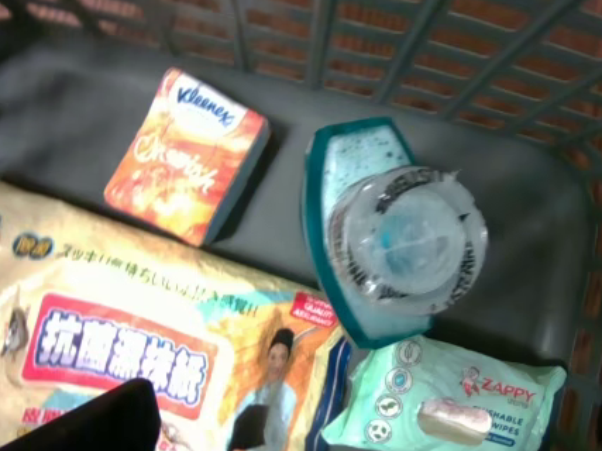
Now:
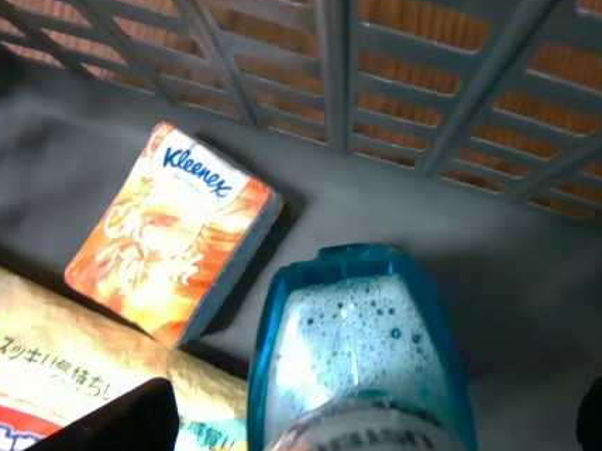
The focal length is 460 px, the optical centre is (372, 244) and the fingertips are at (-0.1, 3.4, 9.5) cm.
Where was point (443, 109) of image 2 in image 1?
[395, 43]
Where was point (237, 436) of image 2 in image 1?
[259, 302]
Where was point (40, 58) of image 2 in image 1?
[61, 18]
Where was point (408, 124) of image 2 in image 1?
[369, 58]
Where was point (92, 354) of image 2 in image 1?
[137, 253]
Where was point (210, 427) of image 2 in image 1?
[238, 298]
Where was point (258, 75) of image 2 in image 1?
[260, 25]
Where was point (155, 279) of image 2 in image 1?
[181, 191]
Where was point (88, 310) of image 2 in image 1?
[124, 224]
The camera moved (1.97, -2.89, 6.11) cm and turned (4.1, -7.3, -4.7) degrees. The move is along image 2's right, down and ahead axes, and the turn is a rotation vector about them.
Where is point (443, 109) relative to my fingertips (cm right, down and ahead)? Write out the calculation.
Match in image 1: (395, 43)
Lens distortion: small
Corrected for the turn = (395, 43) rotated by (-4.1, 7.3, 4.7) degrees = (468, 83)
Parallax in y = 83 - 109 = -26 px
Pixels from centre = 83 - 244 = -161 px
Depth = (focal length * move down - pixels from centre * move ahead) / parallax = (460 * (-2.89) - (-161) * 6.11) / (-26) = (-1329.4 - (-983.71)) / (-26) = -345.69 / (-26) = 13.3 cm
Right of the camera = (x - centre x) * depth / focal length = (443 - 372) * 13.3 / 460 = 2.1 cm
Down from the camera = (y - centre y) * depth / focal length = (109 - 244) * 13.3 / 460 = -3.9 cm
From the fingertips = (right, down, depth) - fingertips = (2.1, -3.9, 13.3) - (-0.1, 3.4, 9.5) = (2.2, -7.3, 3.8) cm
Between the fingers? no
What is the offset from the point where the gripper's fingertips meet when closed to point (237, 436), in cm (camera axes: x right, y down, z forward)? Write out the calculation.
Match in image 1: (259, 302)
Lens distortion: small
Corrected for the turn = (259, 302) rotated by (-4.1, 7.3, 4.7) degrees = (313, 327)
Parallax in y = 327 - 436 = -109 px
Pixels from centre = 327 - 244 = 83 px
Depth = (focal length * move down - pixels from centre * move ahead) / parallax = (460 * (-2.89) - 83 * 6.11) / (-109) = (-1329.4 - 507.13) / (-109) = -1836.53 / (-109) = 16.8 cm
Right of the camera = (x - centre x) * depth / focal length = (237 - 372) * 16.8 / 460 = -4.9 cm
Down from the camera = (y - centre y) * depth / focal length = (436 - 244) * 16.8 / 460 = 7.0 cm
From the fingertips = (right, down, depth) - fingertips = (-4.9, 7.0, 16.8) - (-0.1, 3.4, 9.5) = (-4.8, 3.6, 7.3) cm
Between the fingers? no
